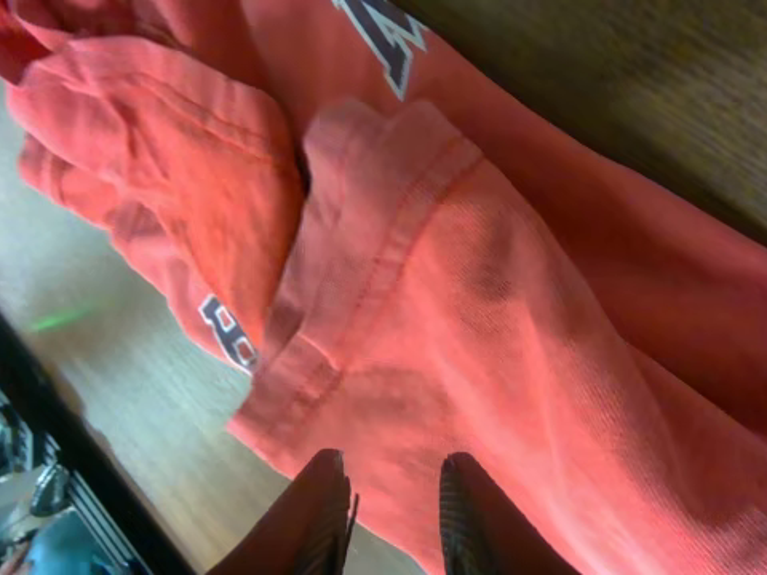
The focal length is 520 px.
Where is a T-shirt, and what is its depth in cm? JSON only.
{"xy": [494, 305], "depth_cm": 11.9}
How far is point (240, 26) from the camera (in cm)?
16.8
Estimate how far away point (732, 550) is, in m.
0.100
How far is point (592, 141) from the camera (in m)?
0.134
